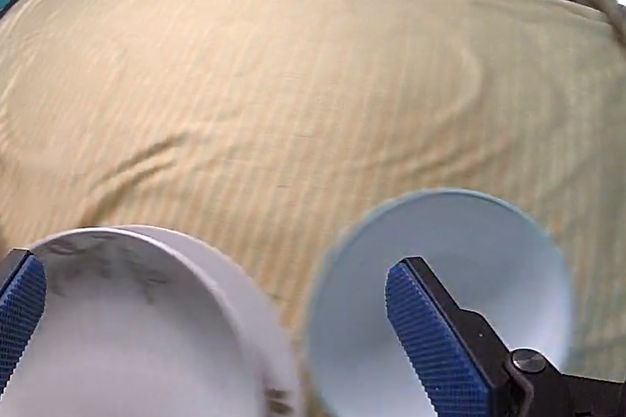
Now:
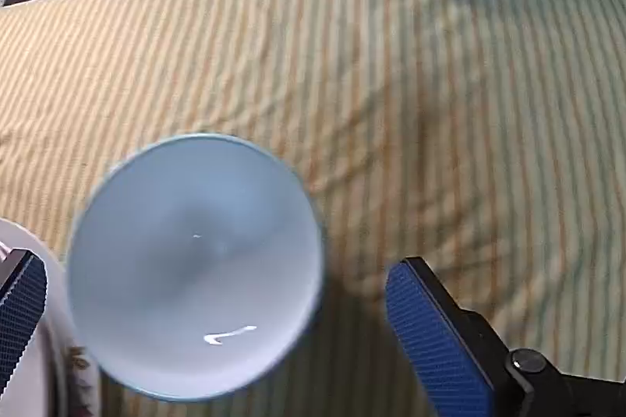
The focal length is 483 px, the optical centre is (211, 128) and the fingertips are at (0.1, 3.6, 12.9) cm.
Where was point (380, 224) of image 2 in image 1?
[576, 290]
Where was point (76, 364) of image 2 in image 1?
[274, 408]
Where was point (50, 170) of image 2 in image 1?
[239, 185]
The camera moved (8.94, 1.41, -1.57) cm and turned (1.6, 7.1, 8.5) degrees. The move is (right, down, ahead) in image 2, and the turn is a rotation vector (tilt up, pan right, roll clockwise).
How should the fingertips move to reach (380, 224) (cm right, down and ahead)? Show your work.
Same point in image 1: (576, 290)
Lens distortion: too large to triangulate
Estimated depth ≈ 21.5 cm
Right of the camera ≈ 8.0 cm
Down from the camera ≈ 4.5 cm
Offset = (right, down, depth) - fingertips = (8.0, 4.5, 21.5) - (0.1, 3.6, 12.9) = (7.9, 0.9, 8.6) cm
If I closed now, would that point be between the fingertips? no
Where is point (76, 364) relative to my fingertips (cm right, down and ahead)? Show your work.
Same point in image 1: (274, 408)
Lens distortion: too large to triangulate
Estimated depth ≈ 20.3 cm
Right of the camera ≈ -6.4 cm
Down from the camera ≈ 11.2 cm
Offset = (right, down, depth) - fingertips = (-6.4, 11.2, 20.3) - (0.1, 3.6, 12.9) = (-6.5, 7.6, 7.4) cm
If I closed now, would that point be between the fingertips? no
